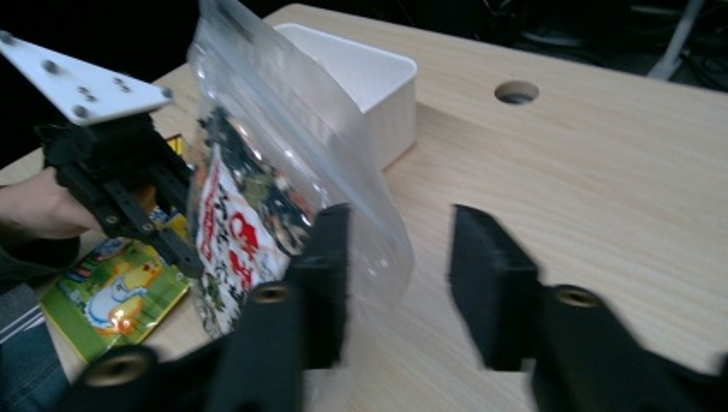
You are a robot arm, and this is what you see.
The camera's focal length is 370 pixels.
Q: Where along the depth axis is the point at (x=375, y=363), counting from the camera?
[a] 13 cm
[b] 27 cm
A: [b] 27 cm
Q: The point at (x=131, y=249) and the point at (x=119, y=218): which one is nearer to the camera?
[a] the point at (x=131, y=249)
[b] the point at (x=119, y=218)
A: [b] the point at (x=119, y=218)
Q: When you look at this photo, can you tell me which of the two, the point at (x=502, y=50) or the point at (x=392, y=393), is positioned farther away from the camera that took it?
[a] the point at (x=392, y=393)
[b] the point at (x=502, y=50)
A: [b] the point at (x=502, y=50)
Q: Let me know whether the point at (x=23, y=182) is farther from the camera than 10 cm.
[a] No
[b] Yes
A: [b] Yes
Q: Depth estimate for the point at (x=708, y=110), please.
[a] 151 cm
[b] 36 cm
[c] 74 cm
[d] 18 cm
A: [b] 36 cm
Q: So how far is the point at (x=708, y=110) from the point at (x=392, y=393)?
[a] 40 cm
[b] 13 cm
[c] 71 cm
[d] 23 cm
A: [a] 40 cm
